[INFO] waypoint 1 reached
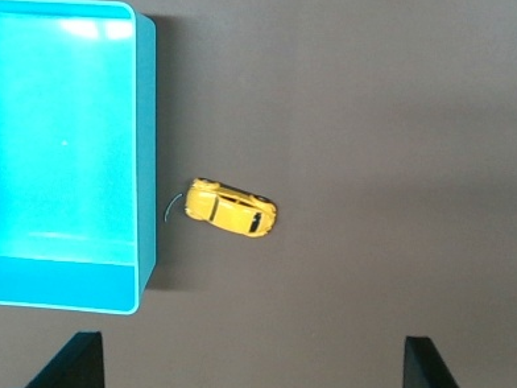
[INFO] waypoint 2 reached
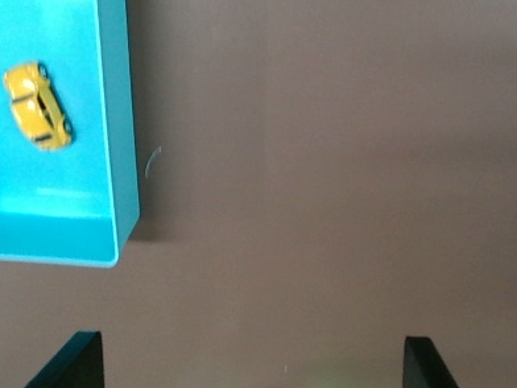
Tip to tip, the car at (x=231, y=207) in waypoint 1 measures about 4.3 in.
